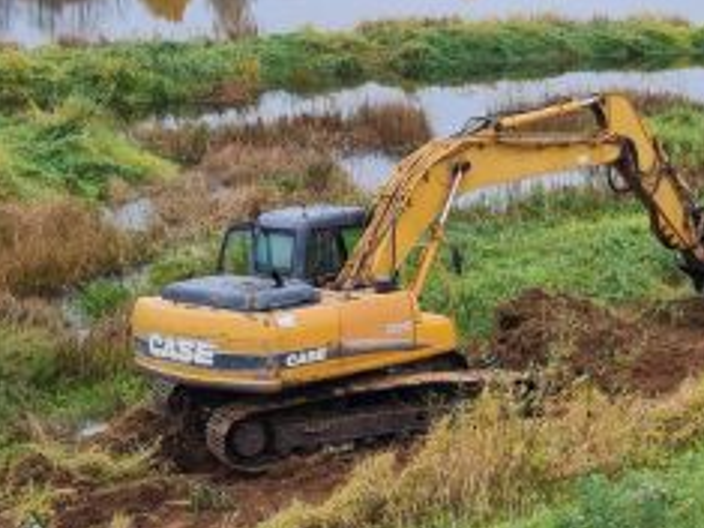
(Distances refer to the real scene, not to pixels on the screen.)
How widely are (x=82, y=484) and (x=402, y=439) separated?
9.27ft

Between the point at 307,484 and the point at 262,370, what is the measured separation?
105 cm

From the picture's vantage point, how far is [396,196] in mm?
13993

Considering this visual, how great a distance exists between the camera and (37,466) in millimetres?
13742

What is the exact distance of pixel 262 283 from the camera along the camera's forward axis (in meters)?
13.9

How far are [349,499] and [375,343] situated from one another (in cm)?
269

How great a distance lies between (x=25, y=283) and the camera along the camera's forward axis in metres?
20.3

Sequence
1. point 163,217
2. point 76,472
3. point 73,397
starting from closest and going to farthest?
point 76,472, point 73,397, point 163,217

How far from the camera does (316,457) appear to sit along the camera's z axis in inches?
528

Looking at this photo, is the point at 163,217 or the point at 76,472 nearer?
the point at 76,472

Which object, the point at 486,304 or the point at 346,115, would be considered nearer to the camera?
the point at 486,304

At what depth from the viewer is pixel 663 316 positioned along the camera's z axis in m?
16.8

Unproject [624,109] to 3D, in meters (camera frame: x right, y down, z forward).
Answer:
(2.86, -1.63, 15.68)

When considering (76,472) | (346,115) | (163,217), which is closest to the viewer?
(76,472)

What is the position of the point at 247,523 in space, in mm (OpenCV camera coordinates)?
(-812, 2053, 12059)

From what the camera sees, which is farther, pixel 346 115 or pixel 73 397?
pixel 346 115

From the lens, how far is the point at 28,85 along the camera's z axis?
36.5 metres

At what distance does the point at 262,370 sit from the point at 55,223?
9.61 meters

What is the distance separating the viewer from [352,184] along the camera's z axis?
1015 inches

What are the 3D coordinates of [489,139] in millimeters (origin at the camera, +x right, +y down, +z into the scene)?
(1334, -1194, 14512)

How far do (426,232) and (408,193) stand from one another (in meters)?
0.78

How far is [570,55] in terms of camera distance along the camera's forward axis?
44470 millimetres

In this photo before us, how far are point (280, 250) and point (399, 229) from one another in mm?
1150
